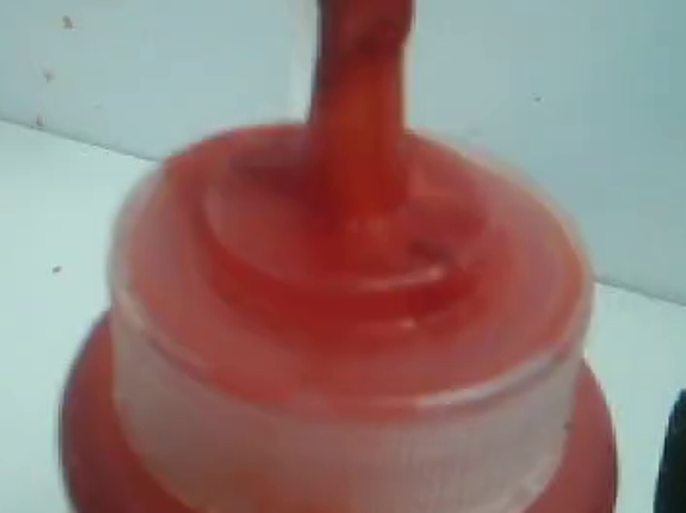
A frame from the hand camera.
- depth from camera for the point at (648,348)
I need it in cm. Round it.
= 37
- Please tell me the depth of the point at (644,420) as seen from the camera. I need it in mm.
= 337
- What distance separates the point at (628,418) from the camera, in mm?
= 337
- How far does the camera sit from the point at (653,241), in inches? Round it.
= 15
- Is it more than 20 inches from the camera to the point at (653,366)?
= No
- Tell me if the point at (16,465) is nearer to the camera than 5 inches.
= No
